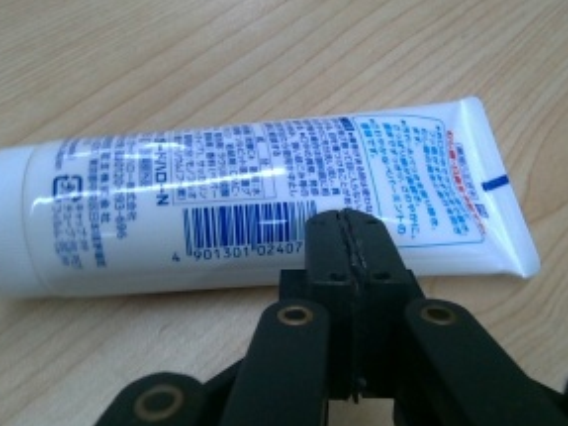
Does the spot at pixel column 446, row 143 appear closer to the camera than the spot at pixel column 183, row 18 in this picture? yes
Say the depth of the spot at pixel column 523, row 264. Round it. 12 cm
How far back from the lens is the spot at pixel column 460, row 169? Round it. 12 cm
I want to know how far the spot at pixel column 563, row 300 is from the camera. Round it. 12 cm
